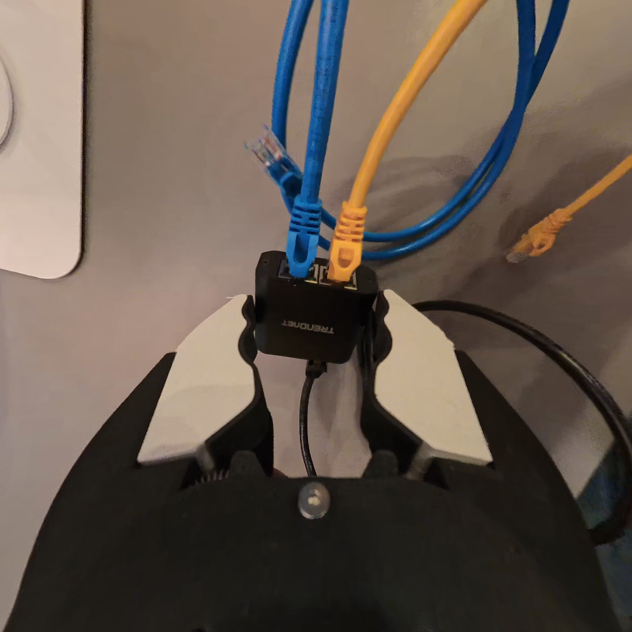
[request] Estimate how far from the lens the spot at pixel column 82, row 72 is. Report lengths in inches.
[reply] 7 inches
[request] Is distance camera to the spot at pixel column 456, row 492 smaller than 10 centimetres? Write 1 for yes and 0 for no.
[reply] 1
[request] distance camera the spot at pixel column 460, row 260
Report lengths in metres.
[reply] 0.19 metres
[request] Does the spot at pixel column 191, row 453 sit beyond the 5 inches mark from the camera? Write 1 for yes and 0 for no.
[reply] 0
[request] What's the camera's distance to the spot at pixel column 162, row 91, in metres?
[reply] 0.17 metres
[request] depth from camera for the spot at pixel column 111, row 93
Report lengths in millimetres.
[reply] 174 millimetres
